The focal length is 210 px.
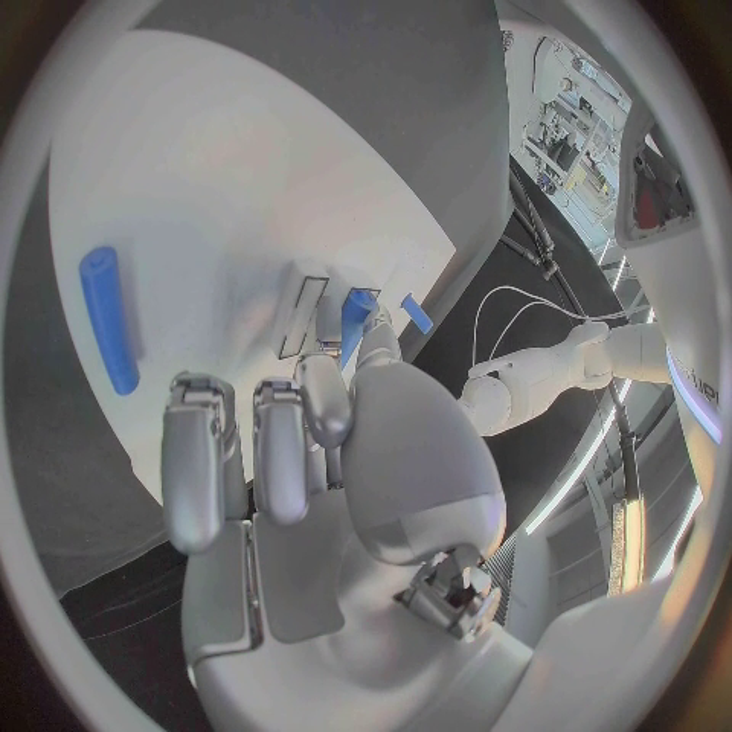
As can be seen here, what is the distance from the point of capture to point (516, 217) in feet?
1.691

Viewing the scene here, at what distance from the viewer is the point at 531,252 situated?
19.22 inches

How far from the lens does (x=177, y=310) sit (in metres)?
0.071

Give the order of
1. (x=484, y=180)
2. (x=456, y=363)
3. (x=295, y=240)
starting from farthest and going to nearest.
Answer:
(x=456, y=363), (x=484, y=180), (x=295, y=240)

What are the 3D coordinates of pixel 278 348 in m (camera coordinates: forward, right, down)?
(0.131, -0.054, -0.009)

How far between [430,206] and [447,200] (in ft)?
0.109

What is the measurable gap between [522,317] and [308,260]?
756mm

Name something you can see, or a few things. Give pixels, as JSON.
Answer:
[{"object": "blue cylinder", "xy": [354, 319]}]

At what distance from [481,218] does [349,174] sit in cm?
31.1

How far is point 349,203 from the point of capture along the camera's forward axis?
0.106 m

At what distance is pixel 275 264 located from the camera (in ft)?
0.324

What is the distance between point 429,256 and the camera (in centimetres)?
23.0

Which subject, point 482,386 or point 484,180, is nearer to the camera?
point 484,180

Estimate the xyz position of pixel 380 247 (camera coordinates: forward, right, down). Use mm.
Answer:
(154, 17, -75)

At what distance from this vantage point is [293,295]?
112mm

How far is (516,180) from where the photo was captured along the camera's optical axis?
39.9 centimetres

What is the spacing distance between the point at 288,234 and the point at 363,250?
2.57 inches

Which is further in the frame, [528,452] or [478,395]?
[528,452]
